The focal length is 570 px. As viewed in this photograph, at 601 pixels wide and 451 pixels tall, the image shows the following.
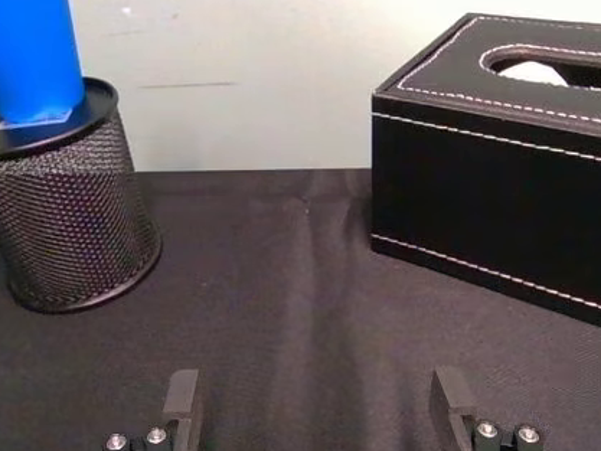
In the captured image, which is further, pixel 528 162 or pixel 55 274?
pixel 55 274

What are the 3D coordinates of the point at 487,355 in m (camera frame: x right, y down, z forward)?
(0.083, 0.058, 0.258)

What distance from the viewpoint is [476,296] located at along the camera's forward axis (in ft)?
0.939

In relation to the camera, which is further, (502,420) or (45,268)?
(45,268)

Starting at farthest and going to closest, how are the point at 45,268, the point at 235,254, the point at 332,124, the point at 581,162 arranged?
the point at 332,124
the point at 235,254
the point at 45,268
the point at 581,162

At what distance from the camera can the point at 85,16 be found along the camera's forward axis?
60.8 centimetres

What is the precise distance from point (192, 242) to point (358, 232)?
0.097 meters

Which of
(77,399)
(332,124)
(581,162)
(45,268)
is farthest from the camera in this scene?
(332,124)

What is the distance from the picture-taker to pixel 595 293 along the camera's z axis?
0.850 feet

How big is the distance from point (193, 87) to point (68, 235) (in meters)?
0.412

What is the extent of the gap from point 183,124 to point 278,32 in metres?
0.168

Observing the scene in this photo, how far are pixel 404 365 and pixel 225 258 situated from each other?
0.389ft

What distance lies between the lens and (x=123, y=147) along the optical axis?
284mm

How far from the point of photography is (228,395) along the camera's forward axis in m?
0.249

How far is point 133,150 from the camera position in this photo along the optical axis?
2.335ft

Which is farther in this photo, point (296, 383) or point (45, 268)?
point (45, 268)

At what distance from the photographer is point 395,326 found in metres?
0.274

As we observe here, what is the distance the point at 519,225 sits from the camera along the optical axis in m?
0.260

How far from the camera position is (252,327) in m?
0.279

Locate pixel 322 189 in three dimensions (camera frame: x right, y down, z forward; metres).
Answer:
(0.014, -0.023, 0.367)

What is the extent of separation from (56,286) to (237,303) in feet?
0.306

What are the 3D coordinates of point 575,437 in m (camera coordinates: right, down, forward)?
(0.105, 0.081, 0.224)

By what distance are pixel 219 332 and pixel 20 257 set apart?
10.7 centimetres
